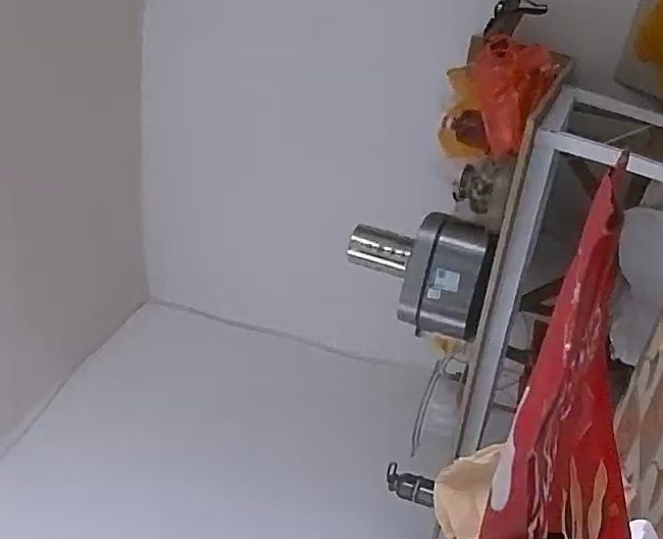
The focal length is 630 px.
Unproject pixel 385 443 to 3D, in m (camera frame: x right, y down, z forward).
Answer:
(0.230, 0.774, 2.731)

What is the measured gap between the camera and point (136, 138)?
3.185 metres

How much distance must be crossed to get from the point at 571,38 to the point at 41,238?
7.826ft

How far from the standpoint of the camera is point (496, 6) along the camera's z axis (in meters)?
2.253

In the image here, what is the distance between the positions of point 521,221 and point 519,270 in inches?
4.30

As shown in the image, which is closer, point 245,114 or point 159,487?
point 159,487

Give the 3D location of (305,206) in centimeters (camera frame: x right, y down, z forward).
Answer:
(-13.0, -29.7, 297.4)

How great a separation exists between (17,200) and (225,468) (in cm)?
150.2

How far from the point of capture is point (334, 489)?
2506 mm

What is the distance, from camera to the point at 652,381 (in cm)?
59.5

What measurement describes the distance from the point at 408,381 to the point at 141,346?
57.11 inches

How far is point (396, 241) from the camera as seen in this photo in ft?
4.977

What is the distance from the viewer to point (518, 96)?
1302 mm

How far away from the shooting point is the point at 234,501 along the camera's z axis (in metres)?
2.447

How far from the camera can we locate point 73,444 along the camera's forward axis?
2.670 metres

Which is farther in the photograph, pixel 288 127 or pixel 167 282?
pixel 167 282

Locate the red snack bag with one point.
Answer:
(569, 428)

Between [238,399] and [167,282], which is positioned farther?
[167,282]
